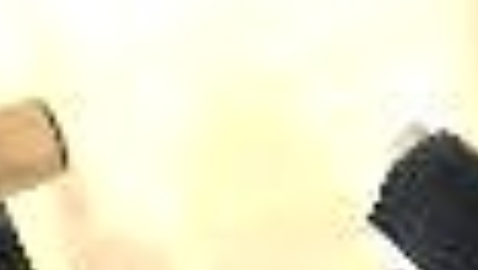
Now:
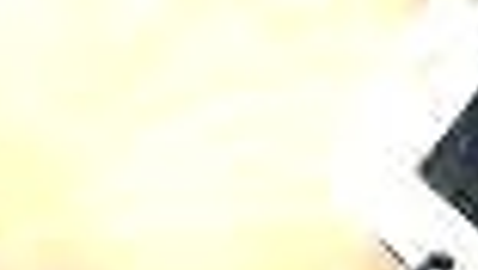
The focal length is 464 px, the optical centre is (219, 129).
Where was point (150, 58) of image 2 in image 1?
out of view
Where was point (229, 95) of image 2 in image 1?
out of view
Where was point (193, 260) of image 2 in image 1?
[337, 66]
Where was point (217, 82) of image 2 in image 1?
out of view
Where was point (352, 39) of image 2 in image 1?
out of view
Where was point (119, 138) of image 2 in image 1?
out of view
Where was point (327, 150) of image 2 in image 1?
out of view
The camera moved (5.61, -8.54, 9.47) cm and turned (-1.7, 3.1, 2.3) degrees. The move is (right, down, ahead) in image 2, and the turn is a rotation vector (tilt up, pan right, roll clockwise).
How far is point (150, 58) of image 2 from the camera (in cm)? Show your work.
Match in image 1: out of view, so can't triangulate
Depth ≈ 12.7 cm
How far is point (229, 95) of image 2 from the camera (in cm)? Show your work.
Match in image 1: out of view, so can't triangulate
Depth ≈ 11.2 cm
